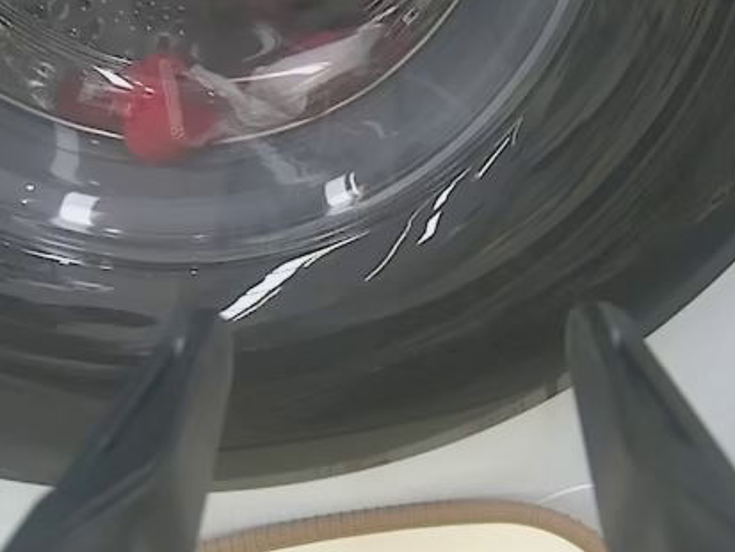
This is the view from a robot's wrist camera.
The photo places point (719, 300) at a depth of 417 mm.
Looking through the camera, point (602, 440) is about 87 mm away.
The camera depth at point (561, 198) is 337 mm.
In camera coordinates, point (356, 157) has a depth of 378 mm.
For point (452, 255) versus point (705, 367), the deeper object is point (705, 367).
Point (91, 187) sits 378 mm from the camera.
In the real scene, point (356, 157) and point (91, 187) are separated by 115 mm, point to point.
